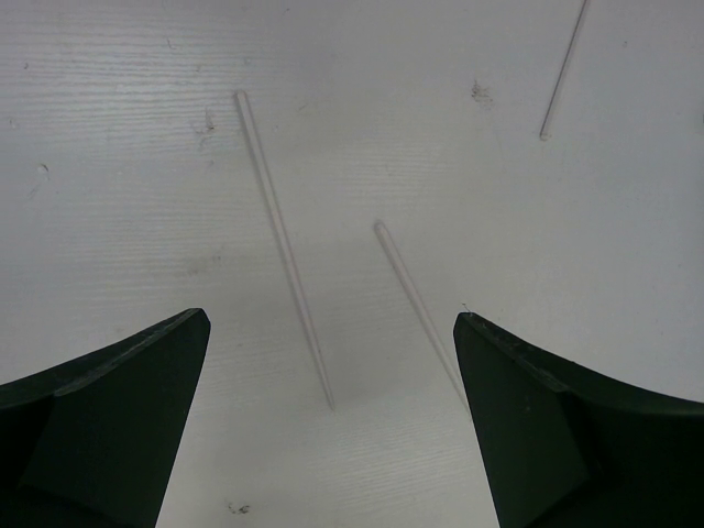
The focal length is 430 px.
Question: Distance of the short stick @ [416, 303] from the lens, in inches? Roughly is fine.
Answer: 13 inches.

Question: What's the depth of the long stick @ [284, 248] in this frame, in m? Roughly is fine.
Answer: Looks like 0.29 metres.

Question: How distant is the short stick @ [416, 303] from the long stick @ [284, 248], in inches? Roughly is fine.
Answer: Straight line: 4 inches.

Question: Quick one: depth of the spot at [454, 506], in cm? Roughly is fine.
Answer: Around 38 centimetres.

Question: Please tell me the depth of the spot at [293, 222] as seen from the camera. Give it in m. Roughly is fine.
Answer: 0.29 metres, roughly.

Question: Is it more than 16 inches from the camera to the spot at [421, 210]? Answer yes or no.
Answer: No.

